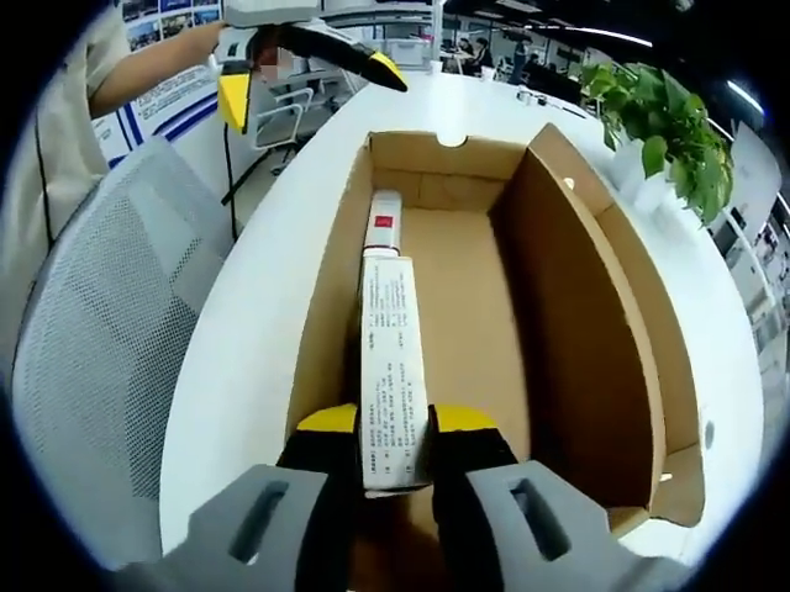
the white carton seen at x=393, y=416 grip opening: 2.7 centimetres
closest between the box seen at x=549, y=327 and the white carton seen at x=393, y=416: the white carton
